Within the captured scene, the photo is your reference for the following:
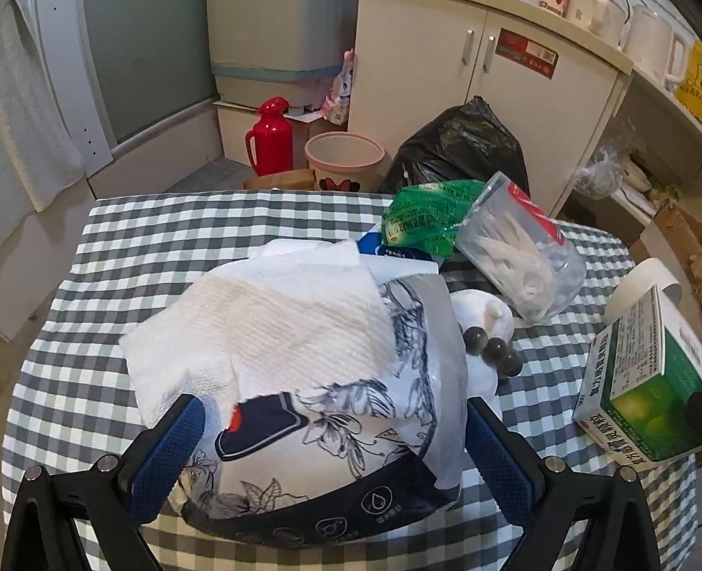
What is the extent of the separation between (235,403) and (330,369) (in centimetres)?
3.3

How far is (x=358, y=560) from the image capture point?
98 mm

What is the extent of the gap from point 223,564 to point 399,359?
127 millimetres

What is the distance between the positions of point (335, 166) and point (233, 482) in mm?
826

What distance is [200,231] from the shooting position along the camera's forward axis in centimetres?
20.7

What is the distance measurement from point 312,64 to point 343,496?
101.0 cm

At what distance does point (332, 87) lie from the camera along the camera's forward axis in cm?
83.4

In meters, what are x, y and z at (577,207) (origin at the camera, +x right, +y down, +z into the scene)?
(0.875, -0.320, 0.926)

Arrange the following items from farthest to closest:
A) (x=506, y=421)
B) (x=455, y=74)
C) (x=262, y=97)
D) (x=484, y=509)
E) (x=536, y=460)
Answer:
(x=262, y=97)
(x=455, y=74)
(x=506, y=421)
(x=484, y=509)
(x=536, y=460)

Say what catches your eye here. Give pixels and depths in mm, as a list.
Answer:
- floral-printed soft tissue pack (342,418): 82 mm
- loose white paper sheet (267,328): 96 mm
- checked tablecloth (91,367): 135 mm

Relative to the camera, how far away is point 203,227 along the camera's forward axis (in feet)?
0.687

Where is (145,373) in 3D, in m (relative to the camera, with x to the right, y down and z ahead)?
(-0.083, 0.034, 0.101)

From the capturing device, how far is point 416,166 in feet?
2.362

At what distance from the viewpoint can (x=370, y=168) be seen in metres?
0.832

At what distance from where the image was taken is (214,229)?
0.688ft

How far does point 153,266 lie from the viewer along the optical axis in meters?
0.188

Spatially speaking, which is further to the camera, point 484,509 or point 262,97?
point 262,97

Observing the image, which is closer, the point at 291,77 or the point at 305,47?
the point at 305,47
